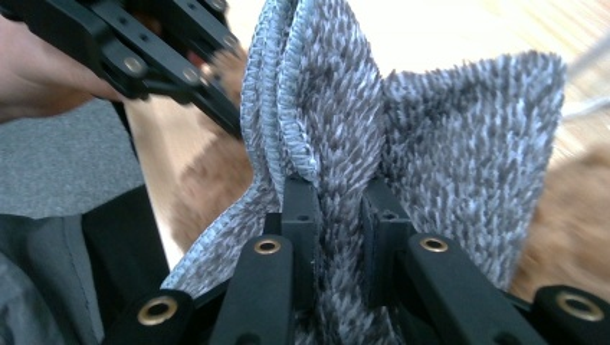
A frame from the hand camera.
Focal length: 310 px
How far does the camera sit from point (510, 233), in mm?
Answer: about 96 mm
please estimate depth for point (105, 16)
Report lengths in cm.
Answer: about 15.2 cm
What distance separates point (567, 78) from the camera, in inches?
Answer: about 12.7 in
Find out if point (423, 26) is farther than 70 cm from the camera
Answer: nope
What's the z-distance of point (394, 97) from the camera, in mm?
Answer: about 105 mm
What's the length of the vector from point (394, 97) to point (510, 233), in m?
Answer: about 0.056 m
